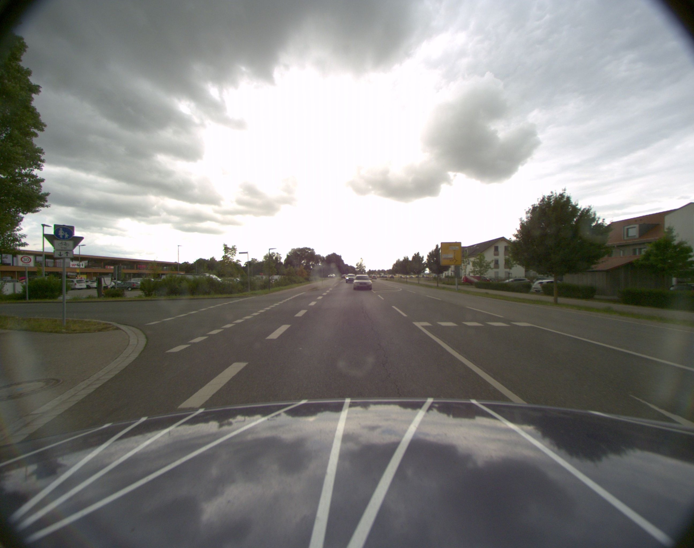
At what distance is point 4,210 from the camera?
9.62 metres

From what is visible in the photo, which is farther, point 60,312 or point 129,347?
point 60,312

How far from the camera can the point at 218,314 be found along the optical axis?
10.6m

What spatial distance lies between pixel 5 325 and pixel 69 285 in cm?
1434

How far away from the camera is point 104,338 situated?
6.84 metres

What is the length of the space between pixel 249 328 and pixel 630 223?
169ft

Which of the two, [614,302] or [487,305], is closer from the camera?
[487,305]

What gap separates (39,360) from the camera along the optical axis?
5026 mm

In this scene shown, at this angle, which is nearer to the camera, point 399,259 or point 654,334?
point 654,334

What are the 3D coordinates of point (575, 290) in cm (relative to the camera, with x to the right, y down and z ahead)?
(1967, 117, 2110)

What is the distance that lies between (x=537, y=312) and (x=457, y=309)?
3241 mm

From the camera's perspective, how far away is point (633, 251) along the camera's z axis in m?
30.7

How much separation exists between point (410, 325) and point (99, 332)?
9.66m

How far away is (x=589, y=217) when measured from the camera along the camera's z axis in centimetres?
1496

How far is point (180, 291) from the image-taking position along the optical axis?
21466 millimetres

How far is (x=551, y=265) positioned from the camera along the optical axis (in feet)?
50.1

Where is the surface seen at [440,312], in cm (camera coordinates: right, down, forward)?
(402, 153, 1060)

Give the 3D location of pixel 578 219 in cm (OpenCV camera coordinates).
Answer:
(1389, -345, 1471)

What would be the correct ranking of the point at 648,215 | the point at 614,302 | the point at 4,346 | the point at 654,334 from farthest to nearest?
the point at 648,215 → the point at 614,302 → the point at 654,334 → the point at 4,346

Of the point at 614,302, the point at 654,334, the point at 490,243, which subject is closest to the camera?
the point at 654,334

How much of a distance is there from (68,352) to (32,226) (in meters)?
4.77

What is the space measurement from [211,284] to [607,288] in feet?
112

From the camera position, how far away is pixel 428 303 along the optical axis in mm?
13366
